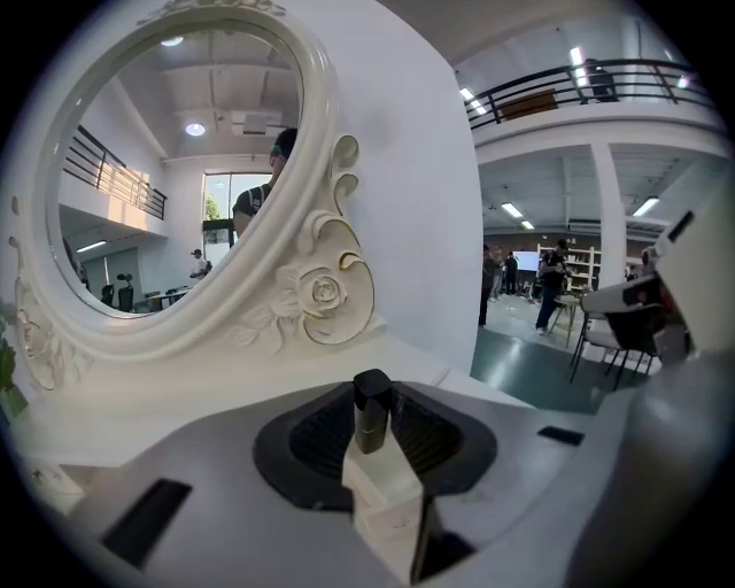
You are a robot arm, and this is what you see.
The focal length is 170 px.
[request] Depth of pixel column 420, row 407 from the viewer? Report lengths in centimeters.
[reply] Depth: 7.2 cm.
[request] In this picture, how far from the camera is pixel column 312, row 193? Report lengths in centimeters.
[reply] Its depth is about 19.2 cm.
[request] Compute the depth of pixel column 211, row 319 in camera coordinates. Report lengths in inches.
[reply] Depth: 5.9 in.
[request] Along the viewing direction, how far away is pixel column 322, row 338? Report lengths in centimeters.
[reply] Pixel column 322, row 338 sits about 23.8 cm away.
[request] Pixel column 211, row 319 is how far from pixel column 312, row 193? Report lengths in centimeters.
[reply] About 19.1 cm apart.
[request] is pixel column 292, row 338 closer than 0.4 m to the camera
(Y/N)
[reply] Y
